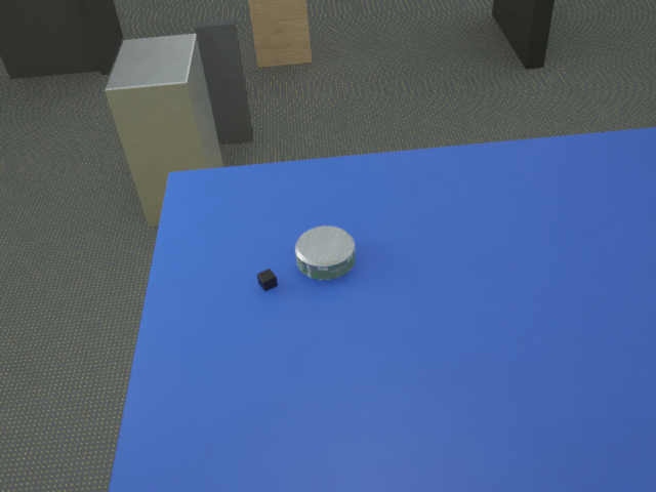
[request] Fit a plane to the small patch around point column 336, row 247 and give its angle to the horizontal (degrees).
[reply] 0°.
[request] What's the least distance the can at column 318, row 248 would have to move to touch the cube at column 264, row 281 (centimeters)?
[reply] 3.9 cm.
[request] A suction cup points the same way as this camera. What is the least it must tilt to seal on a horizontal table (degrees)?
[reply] 48°.
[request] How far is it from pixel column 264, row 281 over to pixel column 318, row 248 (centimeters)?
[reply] 8.8 cm.
